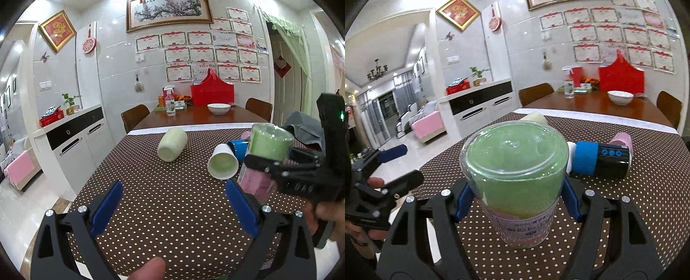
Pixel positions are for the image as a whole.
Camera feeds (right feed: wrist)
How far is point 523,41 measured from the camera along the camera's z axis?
1310 mm

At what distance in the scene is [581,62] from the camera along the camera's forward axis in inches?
41.71

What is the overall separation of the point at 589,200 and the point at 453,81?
5.529 ft

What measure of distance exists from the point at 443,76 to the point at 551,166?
1633 mm

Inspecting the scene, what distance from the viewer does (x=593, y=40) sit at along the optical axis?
0.870 meters

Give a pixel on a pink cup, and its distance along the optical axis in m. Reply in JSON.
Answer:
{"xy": [621, 139], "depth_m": 0.223}

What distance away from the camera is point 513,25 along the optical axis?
125.9 cm

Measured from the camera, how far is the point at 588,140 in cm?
35.1

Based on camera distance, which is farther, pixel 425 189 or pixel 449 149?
pixel 449 149

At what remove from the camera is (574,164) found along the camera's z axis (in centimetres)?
22.5

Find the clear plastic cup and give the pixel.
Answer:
[517, 183]

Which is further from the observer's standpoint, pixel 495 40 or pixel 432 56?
pixel 495 40

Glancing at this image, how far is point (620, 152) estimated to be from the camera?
18.3 centimetres

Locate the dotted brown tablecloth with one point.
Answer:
(649,208)

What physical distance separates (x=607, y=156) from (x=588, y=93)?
0.841 metres

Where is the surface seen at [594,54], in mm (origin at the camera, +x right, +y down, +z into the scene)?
(719, -737, 935)

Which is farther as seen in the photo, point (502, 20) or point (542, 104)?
point (502, 20)

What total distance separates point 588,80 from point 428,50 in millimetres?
1891

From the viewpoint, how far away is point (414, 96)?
3.855m

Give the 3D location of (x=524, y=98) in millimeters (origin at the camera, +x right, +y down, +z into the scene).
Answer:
(45, -253, 943)
